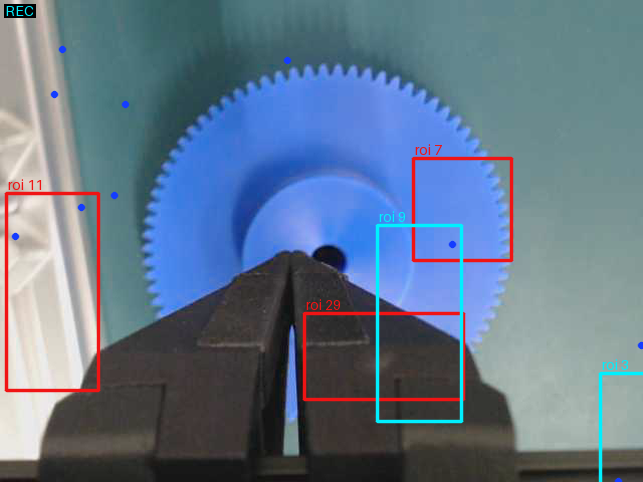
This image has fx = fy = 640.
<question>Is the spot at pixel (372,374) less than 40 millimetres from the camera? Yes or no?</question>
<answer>No</answer>
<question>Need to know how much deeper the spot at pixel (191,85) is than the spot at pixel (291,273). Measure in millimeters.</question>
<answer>80 millimetres</answer>
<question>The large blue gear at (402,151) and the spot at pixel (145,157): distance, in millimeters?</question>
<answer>92 millimetres</answer>
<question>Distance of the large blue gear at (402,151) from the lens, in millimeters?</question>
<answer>220 millimetres</answer>
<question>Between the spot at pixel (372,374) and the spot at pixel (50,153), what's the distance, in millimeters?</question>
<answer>157 millimetres</answer>
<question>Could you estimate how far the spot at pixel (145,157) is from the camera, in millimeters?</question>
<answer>231 millimetres</answer>
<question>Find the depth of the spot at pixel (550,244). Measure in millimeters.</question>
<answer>238 millimetres</answer>
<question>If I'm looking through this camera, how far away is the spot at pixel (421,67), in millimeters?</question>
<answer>225 millimetres</answer>
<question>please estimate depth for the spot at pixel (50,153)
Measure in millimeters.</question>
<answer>208 millimetres</answer>
